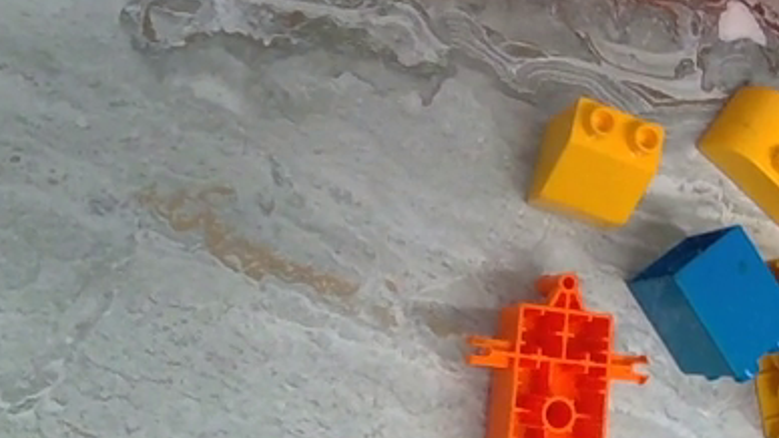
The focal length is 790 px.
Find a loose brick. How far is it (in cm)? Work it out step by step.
Location: (705, 296)
Opposite edges: (666, 343), (771, 273)
Size in pixels = sqrt((771 - 666)^2 + (343 - 273)^2) = 126 px
Actual size ≈ 4.2 cm
Depth = focal length * actual size / size in pixels = 790 * 4.2 / 126 = 26.3 cm
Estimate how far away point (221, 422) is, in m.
0.231
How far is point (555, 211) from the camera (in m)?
0.271
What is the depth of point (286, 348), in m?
0.240
